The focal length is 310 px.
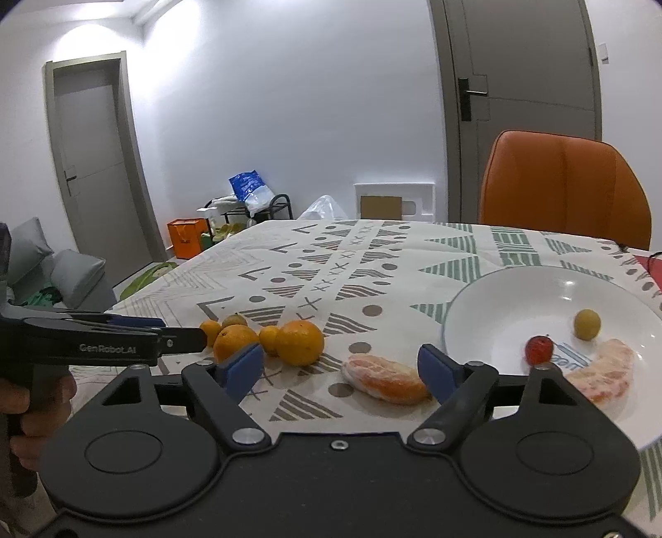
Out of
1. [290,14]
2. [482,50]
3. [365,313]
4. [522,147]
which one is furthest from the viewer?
[290,14]

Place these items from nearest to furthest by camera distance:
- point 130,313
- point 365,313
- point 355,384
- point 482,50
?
point 355,384, point 365,313, point 130,313, point 482,50

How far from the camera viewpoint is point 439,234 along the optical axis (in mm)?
442

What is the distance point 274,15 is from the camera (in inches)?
54.64

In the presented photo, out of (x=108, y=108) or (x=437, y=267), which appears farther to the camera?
(x=108, y=108)

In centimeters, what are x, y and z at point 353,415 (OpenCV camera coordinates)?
(0.9, 9.5, 19.1)

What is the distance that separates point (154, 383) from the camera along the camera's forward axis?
0.08m

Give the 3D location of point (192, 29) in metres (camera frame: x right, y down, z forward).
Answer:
(-1.116, -1.841, 1.583)

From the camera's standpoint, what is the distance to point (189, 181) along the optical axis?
7.373 ft

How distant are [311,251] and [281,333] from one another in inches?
8.62

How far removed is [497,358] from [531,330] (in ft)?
0.17

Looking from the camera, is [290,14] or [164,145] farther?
[164,145]

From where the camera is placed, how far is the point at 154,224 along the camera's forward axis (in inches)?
94.01

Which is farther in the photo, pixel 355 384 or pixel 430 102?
pixel 430 102

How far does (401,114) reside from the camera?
4.823 ft

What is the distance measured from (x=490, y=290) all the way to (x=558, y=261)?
0.549ft

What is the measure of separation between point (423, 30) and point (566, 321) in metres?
1.64

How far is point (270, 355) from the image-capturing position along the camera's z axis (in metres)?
0.25

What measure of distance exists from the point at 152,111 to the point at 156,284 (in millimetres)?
2591

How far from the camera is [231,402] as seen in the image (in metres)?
0.07

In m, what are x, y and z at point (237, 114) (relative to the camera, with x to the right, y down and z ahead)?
(-0.696, -1.081, 1.821)

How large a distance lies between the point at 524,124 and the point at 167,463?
1.71 metres

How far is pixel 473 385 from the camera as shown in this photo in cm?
7.8
